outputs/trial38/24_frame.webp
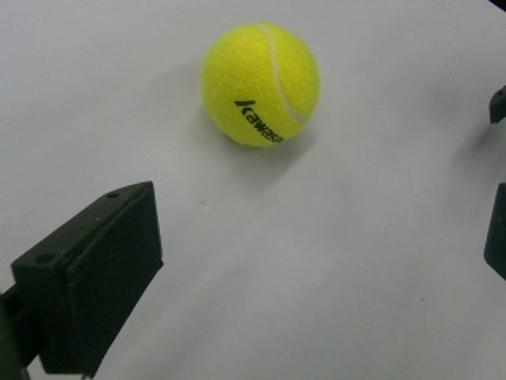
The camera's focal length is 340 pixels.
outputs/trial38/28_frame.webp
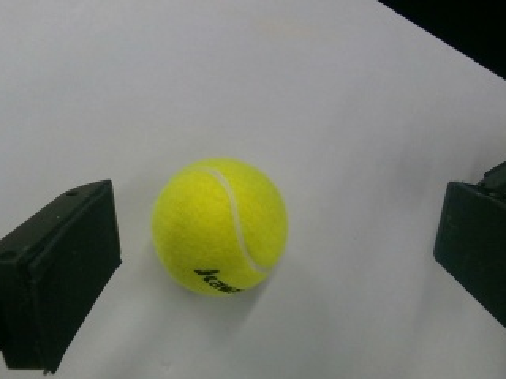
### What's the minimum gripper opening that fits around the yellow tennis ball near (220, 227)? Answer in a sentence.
Width-wise, the yellow tennis ball near (220, 227) comes in at 61 millimeters.

